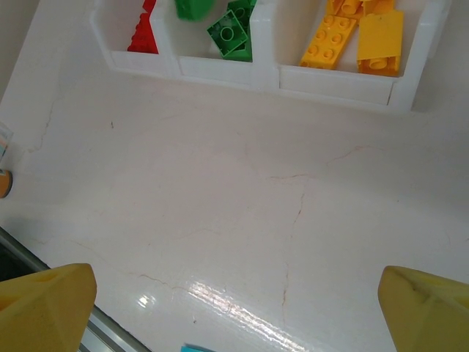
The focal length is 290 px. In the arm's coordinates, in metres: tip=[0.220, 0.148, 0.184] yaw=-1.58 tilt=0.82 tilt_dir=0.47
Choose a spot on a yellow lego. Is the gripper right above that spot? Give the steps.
Yellow lego: pixel (330, 42)
Going straight down, the gripper lands at: (326, 259)
Gap right in the image ≈ 0.019 m
Gap up in the image ≈ 0.195 m
Image right, in the arm's axes = (cos(yaw), sin(yaw)) = (cos(-1.58), sin(-1.58)) = (-0.009, -1.000)
Image up, in the arm's axes = (-sin(yaw), cos(yaw)) = (1.000, -0.009)
Move = gap right × image right + gap up × image up = 0.019 × (-0.009, -1.000) + 0.195 × (1.000, -0.009) = (0.195, -0.021) m
Target = tip + move = (0.220, 0.148) + (0.195, -0.021) = (0.415, 0.127) m
Distance to move = √(0.195² + (-0.021)²) = 0.196 m
Lined up (within 0.02 m)? 0.196 ≥ 0.02, so no
